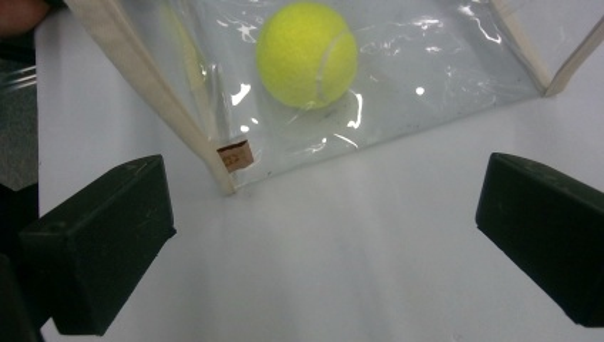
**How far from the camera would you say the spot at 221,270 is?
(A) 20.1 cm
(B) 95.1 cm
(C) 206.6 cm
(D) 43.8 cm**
A

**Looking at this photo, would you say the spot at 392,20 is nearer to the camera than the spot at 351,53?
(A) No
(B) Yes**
A

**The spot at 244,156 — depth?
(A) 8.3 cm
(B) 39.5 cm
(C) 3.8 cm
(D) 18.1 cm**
D

